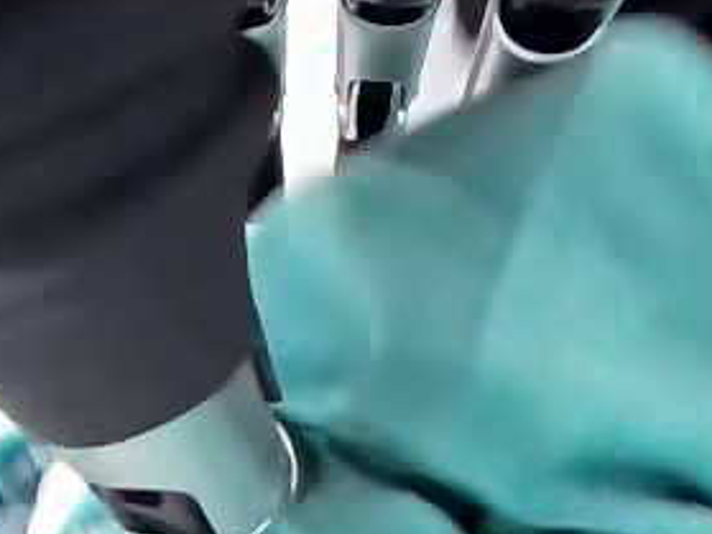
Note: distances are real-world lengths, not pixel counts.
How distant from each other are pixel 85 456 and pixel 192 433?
0.011 meters

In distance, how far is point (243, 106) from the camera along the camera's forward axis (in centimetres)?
6.5

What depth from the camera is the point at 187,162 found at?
0.061 metres

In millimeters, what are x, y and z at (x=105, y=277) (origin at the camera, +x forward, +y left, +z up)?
(60, 20, -1)

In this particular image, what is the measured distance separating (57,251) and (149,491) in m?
0.032

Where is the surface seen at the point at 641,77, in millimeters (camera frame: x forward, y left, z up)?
(123, -42, 28)

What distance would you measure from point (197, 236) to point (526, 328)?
0.062 metres

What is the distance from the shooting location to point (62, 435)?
0.222ft

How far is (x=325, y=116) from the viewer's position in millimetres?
165

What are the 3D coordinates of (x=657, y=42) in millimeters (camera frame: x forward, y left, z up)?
(127, -45, 34)

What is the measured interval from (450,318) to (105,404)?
0.060m

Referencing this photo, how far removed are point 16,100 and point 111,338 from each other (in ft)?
0.071

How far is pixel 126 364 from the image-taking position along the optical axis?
0.215 feet

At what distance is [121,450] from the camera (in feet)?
0.233

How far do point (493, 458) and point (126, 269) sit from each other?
0.069 m

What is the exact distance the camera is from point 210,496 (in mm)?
81

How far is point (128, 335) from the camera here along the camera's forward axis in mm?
64

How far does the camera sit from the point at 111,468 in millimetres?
73
